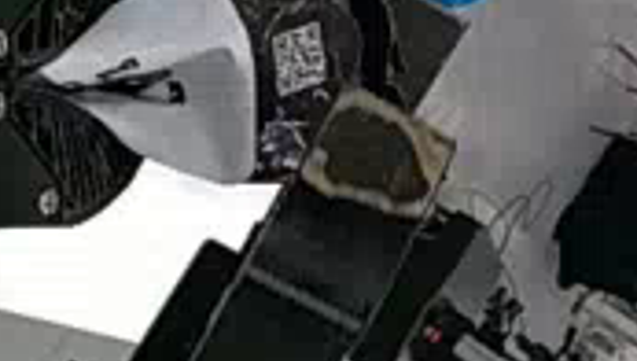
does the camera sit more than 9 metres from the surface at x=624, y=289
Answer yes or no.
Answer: No.
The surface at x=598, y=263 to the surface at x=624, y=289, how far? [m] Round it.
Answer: ~0.2 metres.
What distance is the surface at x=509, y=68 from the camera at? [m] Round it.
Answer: ~3.0 metres.
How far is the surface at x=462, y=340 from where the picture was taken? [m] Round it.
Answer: ~2.6 metres.
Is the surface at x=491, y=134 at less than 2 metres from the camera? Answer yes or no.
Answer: No.
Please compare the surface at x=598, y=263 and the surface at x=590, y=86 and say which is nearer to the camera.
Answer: The surface at x=590, y=86.
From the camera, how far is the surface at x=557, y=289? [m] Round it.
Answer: ~5.4 metres.
